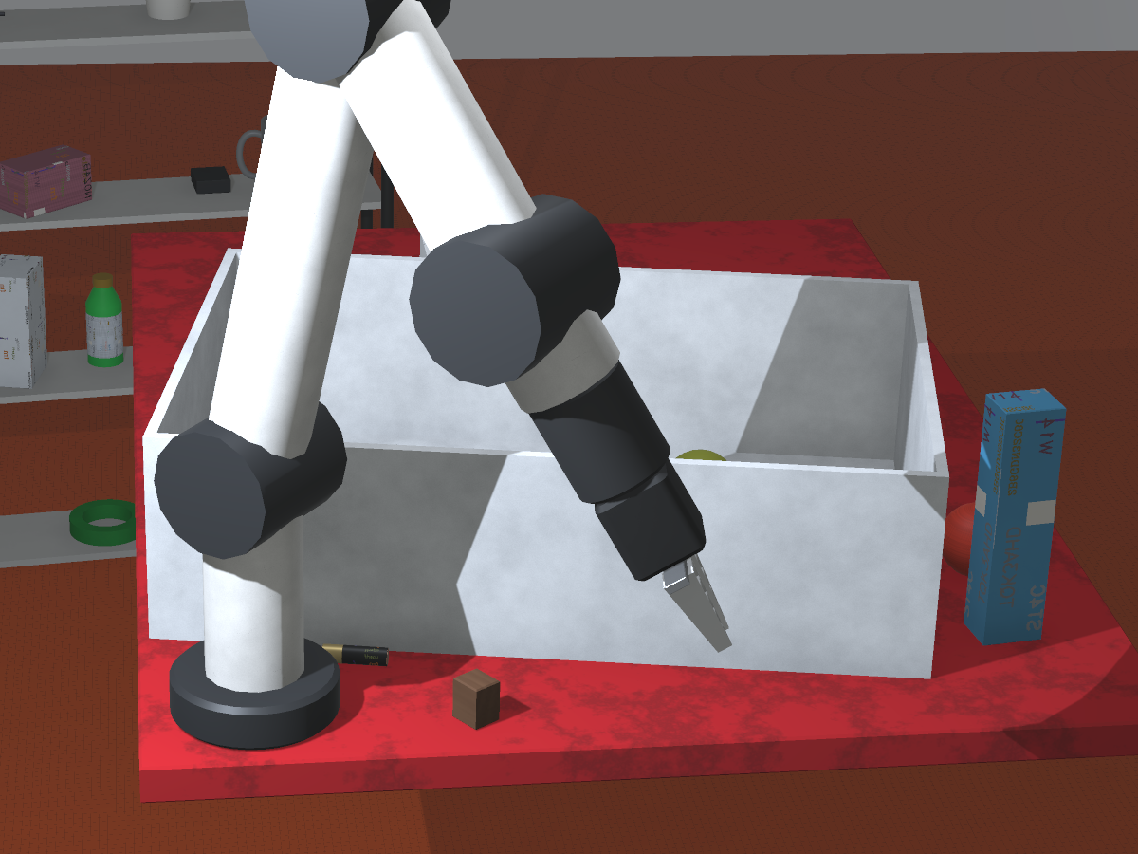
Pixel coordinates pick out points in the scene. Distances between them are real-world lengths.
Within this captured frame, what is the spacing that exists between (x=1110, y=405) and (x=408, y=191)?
3402mm

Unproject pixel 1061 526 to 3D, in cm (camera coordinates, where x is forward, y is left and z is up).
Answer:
(462.1, -78.3, -15.7)

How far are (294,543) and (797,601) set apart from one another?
39.2cm

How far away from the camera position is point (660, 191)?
6.01m

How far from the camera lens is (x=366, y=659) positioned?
2.20 m

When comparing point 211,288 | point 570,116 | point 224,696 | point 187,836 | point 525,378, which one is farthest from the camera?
point 570,116

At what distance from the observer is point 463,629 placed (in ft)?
7.29

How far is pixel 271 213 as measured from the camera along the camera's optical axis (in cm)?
192.7

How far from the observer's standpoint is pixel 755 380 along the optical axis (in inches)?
100.34

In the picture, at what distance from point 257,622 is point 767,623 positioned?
0.40 m

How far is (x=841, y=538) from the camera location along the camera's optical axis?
2172mm

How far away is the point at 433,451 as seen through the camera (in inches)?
85.09

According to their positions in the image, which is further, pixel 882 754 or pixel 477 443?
pixel 477 443

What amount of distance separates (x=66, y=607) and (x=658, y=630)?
2.21 m

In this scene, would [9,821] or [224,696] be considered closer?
[224,696]

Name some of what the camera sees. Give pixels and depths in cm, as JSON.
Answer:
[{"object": "battery", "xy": [358, 654], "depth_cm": 220.2}, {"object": "block", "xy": [476, 698], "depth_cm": 211.4}]

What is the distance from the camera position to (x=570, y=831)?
12.307 feet

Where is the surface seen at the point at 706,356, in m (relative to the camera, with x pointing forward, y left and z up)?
(2.541, -0.121, 0.062)
